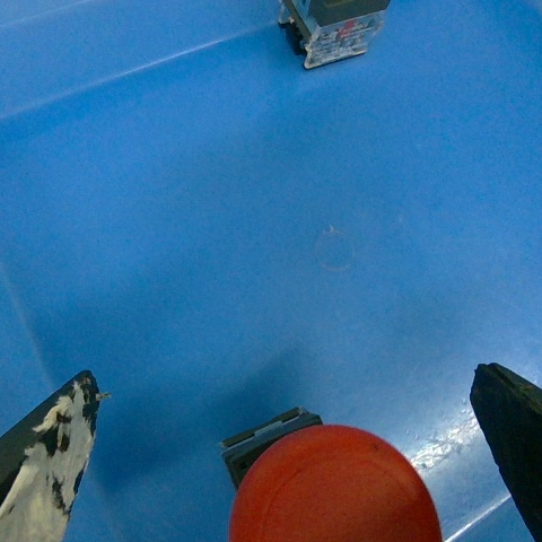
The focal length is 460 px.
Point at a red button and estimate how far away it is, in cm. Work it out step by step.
Location: (329, 482)
Opposite edges: (242, 483), (424, 483)
Apparent span = 424 - 242 = 182 px
Real span ~ 3.2 cm
Depth = focal length * real span / apparent span = 460 * 3.2 / 182 = 8.1 cm
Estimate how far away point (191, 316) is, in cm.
15.6
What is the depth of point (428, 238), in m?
0.177
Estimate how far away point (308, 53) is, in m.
0.182
